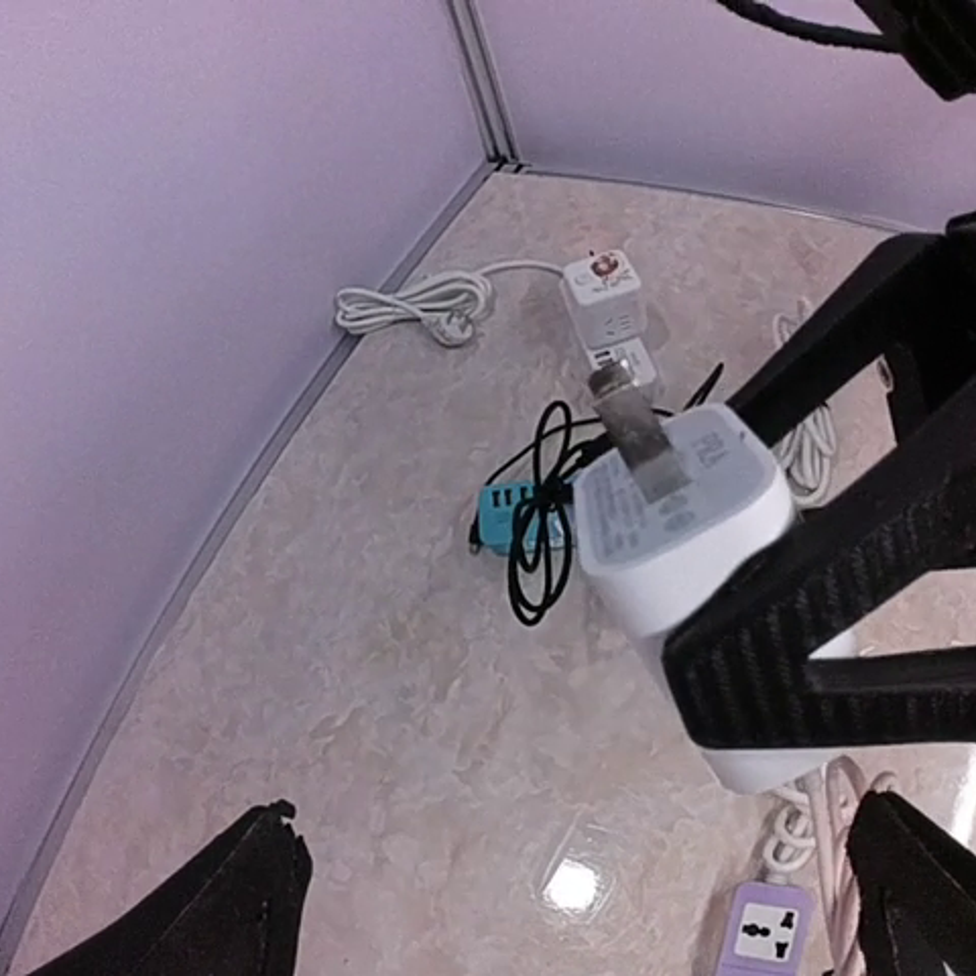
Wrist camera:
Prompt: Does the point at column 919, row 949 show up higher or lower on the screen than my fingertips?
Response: Lower

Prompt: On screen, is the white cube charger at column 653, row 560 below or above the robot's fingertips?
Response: Above

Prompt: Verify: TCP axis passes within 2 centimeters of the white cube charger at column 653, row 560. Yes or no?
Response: No

